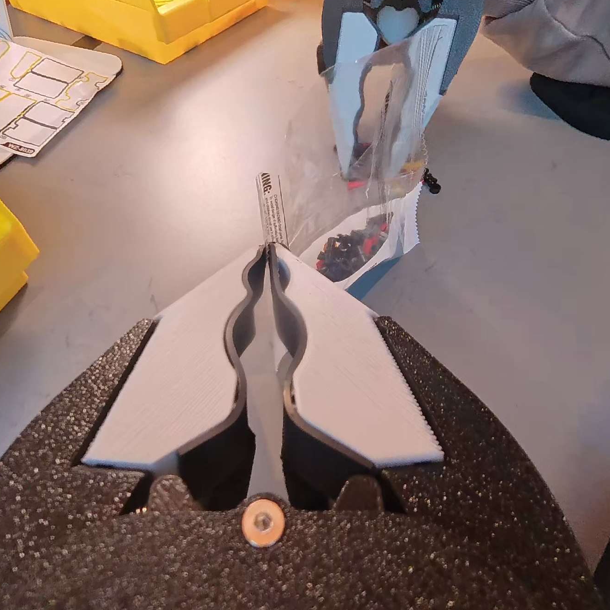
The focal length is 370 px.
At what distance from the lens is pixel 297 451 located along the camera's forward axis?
0.252 ft

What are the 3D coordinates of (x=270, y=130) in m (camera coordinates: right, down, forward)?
(-0.034, -0.153, 0.316)

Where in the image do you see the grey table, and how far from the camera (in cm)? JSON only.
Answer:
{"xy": [550, 324], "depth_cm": 23.1}

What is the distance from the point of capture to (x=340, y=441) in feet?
0.228

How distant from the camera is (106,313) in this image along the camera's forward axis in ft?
0.699

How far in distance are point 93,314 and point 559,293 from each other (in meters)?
0.284

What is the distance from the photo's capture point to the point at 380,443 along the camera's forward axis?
7.0 centimetres

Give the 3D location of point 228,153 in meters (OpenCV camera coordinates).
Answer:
(-0.066, -0.126, 0.297)

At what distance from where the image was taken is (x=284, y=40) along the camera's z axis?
1.328 feet

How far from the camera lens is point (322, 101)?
314 millimetres

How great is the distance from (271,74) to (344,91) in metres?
0.176

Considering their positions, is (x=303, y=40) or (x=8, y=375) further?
(x=303, y=40)

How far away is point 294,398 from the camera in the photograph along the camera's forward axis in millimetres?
77

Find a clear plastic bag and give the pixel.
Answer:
(353, 243)

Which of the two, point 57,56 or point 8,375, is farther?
point 57,56

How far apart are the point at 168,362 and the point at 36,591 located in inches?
1.71

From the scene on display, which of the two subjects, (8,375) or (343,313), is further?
(8,375)

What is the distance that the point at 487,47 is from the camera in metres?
0.414
